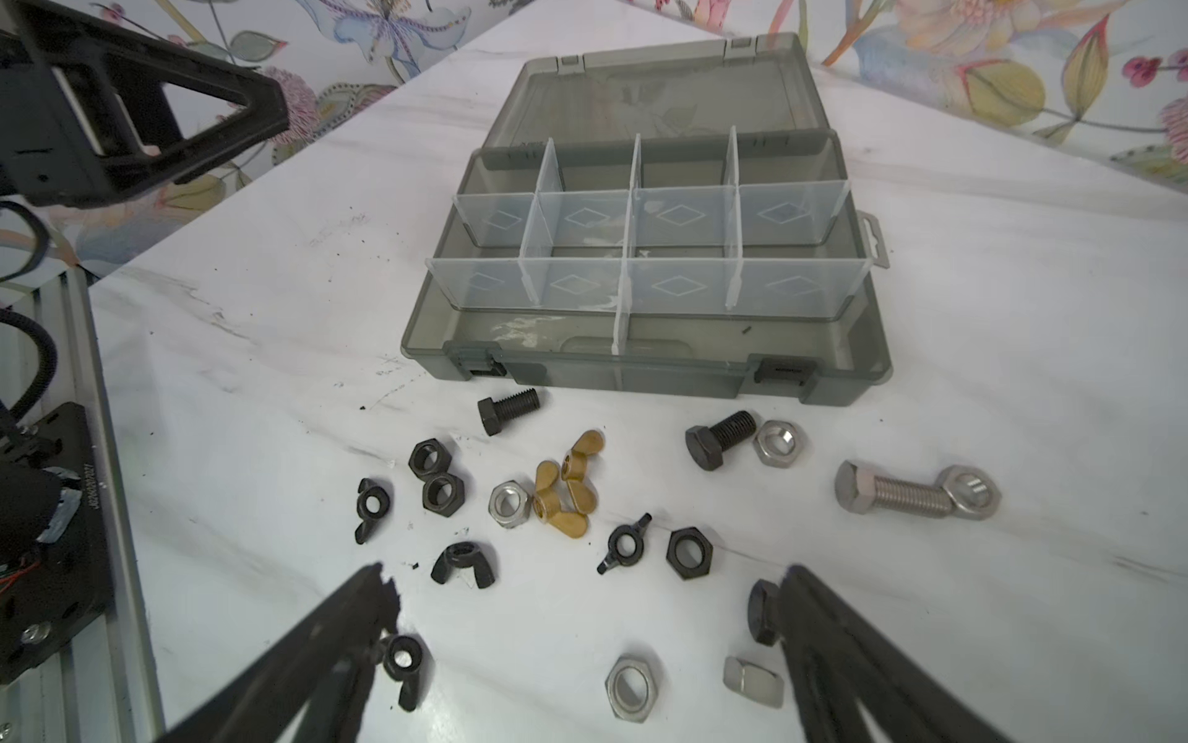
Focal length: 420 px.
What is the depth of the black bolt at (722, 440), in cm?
26.2
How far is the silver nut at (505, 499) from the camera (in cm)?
25.2
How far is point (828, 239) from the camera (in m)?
0.31
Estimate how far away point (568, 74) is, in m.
0.49
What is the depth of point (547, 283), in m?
0.30
